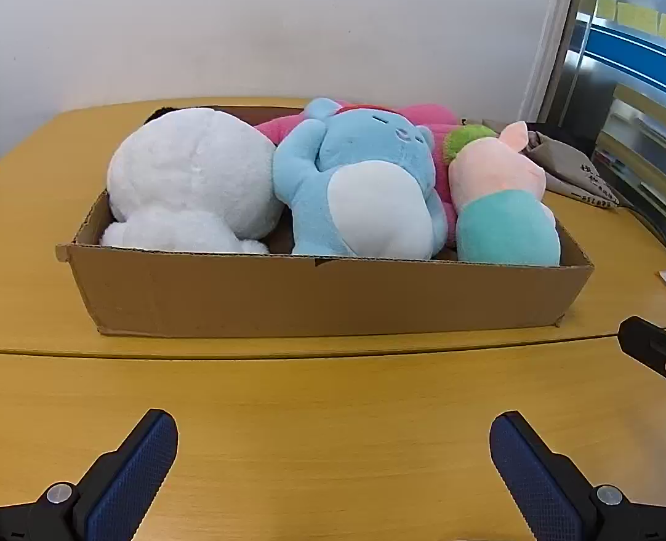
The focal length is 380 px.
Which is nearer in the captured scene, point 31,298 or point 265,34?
point 31,298

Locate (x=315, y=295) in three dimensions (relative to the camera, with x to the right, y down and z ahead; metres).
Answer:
(-0.012, 0.017, 0.262)

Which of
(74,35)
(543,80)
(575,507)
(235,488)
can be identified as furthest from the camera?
(543,80)

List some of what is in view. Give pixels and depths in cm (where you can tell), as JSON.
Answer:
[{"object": "white plush", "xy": [191, 180], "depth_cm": 25.8}, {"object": "shallow cardboard box", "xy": [327, 296], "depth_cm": 26.4}, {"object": "bright pink plush", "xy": [413, 115]}, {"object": "blue plush", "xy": [364, 186], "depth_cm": 27.8}, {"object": "pink-and-teal plush", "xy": [505, 210], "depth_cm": 30.9}]

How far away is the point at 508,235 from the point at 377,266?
0.14m

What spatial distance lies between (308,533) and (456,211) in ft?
1.04

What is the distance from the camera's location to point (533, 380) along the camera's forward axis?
0.950 ft

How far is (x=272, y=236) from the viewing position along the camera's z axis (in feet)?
1.17

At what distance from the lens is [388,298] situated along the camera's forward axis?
27.5 cm

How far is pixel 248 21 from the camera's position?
0.74 meters

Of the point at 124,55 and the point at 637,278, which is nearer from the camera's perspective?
the point at 637,278

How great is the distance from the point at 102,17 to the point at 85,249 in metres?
0.83

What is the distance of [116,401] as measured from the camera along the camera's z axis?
0.23 meters

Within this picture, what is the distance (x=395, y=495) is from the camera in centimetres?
20.5

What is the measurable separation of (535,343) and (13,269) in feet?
1.79

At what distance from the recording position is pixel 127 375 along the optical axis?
0.24 m

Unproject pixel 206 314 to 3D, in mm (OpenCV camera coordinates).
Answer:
(-91, 31, 261)

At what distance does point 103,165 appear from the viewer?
49.8 cm
